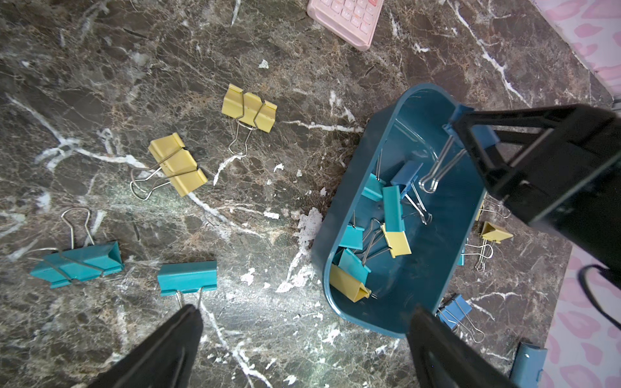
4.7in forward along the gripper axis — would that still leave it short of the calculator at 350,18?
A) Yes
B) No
A)
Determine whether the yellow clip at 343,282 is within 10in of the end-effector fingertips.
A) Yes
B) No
A)
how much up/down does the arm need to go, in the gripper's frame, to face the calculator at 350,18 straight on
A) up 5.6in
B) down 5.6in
A)
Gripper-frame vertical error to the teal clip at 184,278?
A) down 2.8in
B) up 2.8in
A)
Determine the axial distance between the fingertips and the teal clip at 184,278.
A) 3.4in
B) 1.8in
A)
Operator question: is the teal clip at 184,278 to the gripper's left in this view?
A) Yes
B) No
A)
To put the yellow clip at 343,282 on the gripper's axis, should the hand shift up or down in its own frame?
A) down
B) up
A)
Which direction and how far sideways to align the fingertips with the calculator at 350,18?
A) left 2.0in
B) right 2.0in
B)
